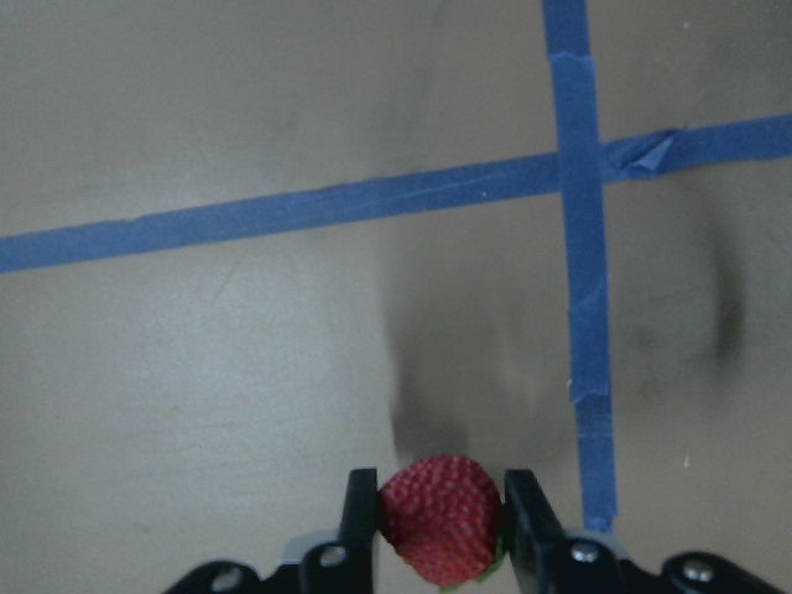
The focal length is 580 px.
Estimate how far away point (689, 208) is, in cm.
14.3
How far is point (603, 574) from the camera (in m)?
0.105
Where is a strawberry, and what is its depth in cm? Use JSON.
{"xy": [438, 507], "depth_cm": 14.1}
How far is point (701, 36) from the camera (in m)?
0.132
